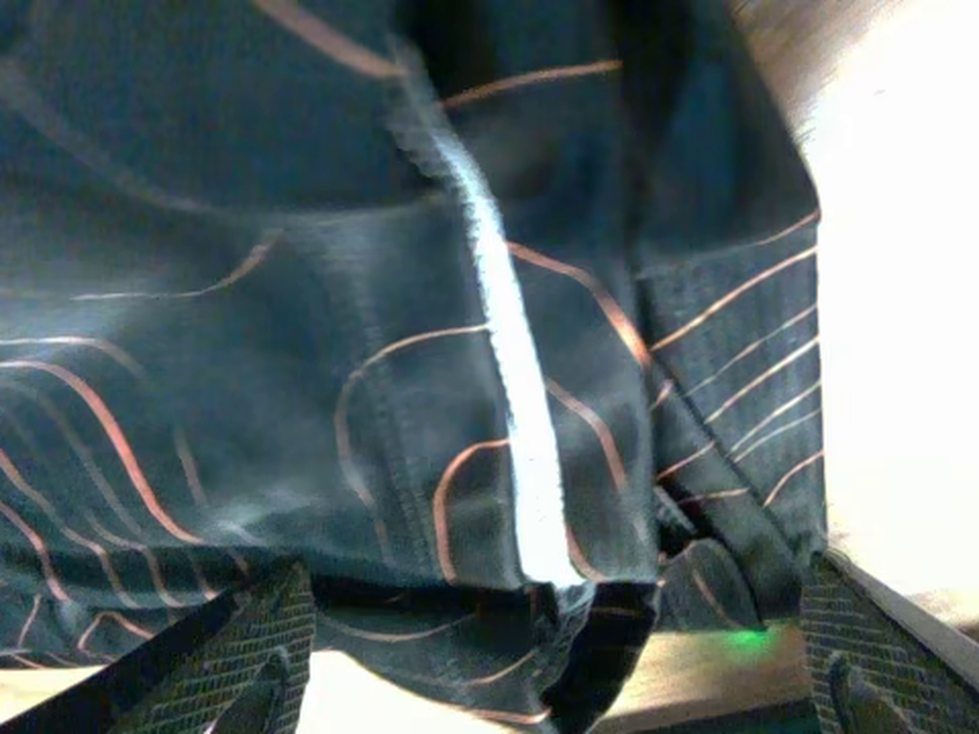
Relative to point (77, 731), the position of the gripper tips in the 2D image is higher.
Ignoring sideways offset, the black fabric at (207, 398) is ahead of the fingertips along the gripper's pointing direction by 2.9cm.
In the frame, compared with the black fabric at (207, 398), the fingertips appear lower.
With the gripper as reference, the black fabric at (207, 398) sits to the left.
